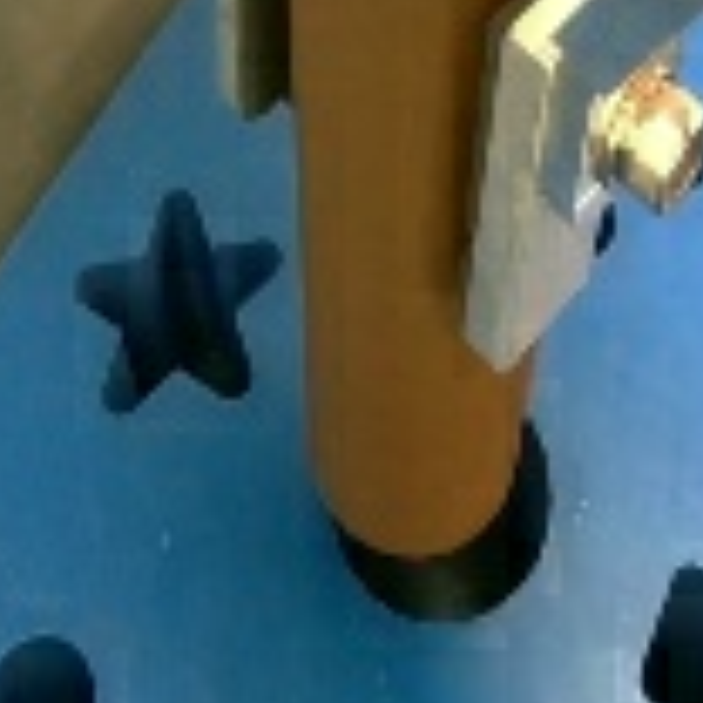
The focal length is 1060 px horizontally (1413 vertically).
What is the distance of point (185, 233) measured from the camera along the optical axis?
25.0 centimetres

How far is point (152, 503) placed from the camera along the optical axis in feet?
0.689

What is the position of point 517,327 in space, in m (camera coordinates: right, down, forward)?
(0.022, -0.002, 0.142)

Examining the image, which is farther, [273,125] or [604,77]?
[273,125]

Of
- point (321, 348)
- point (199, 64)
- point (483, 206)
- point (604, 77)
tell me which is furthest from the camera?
point (199, 64)

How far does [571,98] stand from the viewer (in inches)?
4.45

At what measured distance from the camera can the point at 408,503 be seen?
182 millimetres

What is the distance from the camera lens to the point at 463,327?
15.7cm

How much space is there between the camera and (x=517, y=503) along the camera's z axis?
9.18 inches

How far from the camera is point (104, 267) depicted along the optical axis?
0.237 metres

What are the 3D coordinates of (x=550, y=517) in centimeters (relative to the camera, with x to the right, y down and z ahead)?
(3.8, 2.4, 20.5)

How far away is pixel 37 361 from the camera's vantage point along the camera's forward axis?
226 mm

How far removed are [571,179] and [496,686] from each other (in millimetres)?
93

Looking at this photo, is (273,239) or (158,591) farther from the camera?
(273,239)

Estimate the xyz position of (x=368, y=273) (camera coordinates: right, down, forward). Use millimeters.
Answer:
(2, -8, 151)

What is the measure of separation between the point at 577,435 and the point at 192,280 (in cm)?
9.8

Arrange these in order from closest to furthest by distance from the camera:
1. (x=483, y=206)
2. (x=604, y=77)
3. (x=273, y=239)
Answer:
(x=604, y=77) → (x=483, y=206) → (x=273, y=239)

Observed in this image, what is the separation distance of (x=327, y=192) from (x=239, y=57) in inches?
0.81

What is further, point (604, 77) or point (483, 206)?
point (483, 206)

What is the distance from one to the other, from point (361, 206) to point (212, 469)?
0.082 metres

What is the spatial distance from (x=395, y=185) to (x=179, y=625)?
90mm

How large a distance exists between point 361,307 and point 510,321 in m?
0.025

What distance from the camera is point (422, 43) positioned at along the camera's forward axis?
0.124 m
